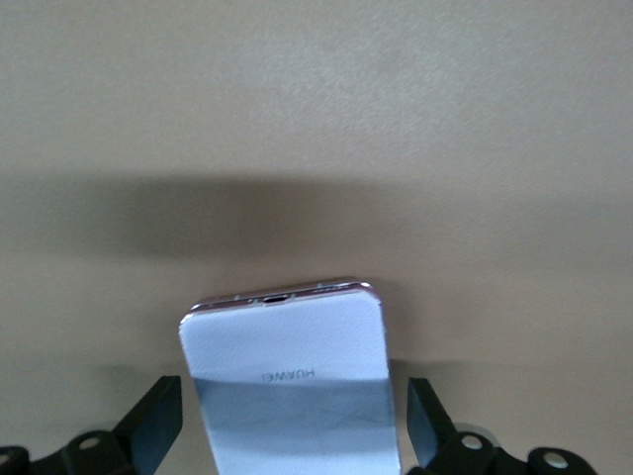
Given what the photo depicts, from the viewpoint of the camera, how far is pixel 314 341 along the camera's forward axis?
0.14 m

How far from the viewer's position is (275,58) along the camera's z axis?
0.415 feet

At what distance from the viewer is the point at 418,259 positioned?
14.6 cm

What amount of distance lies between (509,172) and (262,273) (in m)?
0.10

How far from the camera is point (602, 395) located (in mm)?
164

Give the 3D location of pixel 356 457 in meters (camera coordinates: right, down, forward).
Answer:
(0.015, 0.085, 0.150)

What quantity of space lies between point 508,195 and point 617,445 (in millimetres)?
129

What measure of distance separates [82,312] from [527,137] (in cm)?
17.7

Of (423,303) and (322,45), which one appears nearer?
(322,45)

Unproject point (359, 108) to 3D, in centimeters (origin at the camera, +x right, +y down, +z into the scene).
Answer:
(1.4, -4.6, 13.2)

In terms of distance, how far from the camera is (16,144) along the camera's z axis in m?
0.13

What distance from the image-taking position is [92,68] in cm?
12.5

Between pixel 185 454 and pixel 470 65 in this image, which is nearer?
pixel 470 65

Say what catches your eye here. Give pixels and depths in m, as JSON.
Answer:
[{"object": "lilac-white phone", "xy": [292, 387], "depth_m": 0.141}]

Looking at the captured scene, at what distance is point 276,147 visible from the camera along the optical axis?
0.13 metres

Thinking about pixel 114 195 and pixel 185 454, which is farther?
pixel 185 454

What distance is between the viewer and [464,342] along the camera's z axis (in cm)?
15.6

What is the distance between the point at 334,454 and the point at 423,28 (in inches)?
6.24
